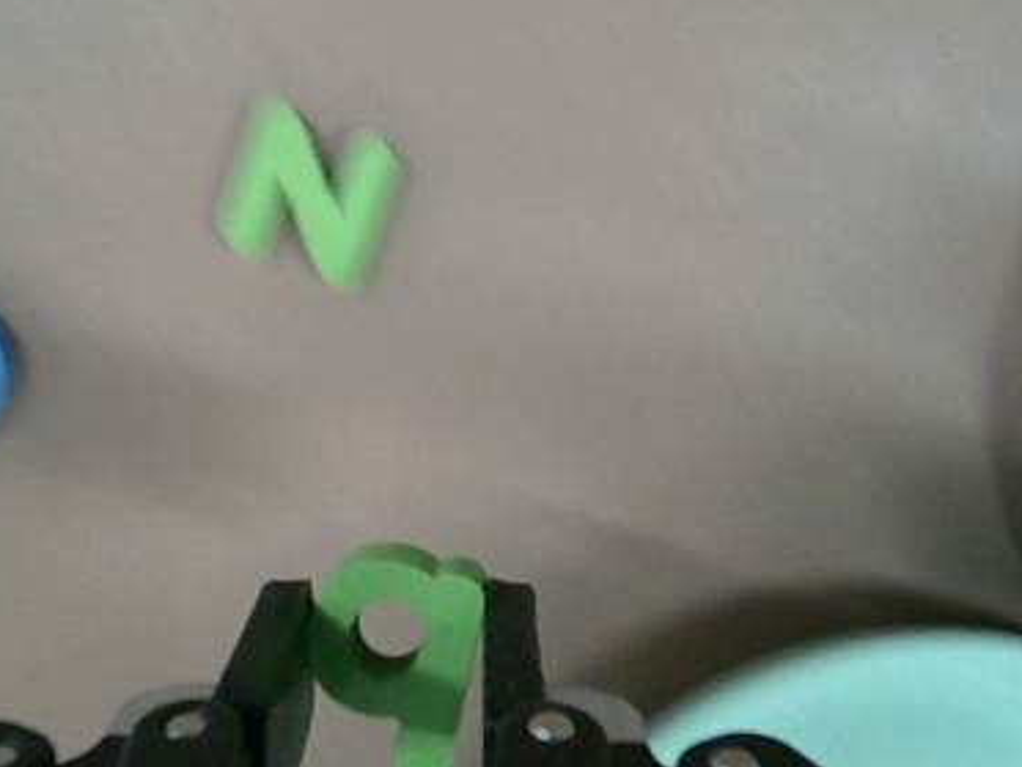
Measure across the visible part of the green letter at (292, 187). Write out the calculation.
Real span ≈ 3.4 cm
Edges: (235, 168), (388, 221)
Span in the image = √((388 - 235)² + (221 - 168)²) = 162 px
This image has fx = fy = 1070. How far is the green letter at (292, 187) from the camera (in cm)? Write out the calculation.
Distance = focal length × real span / span in the image = 1070 × 3.4 / 162 = 22.5 cm
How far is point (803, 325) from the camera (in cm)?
24.3
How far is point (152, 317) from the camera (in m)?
0.232
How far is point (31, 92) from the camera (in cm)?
22.3
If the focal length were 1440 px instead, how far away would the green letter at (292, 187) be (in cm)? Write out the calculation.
Distance = focal length × real span / span in the image = 1440 × 3.4 / 162 = 30.2 cm
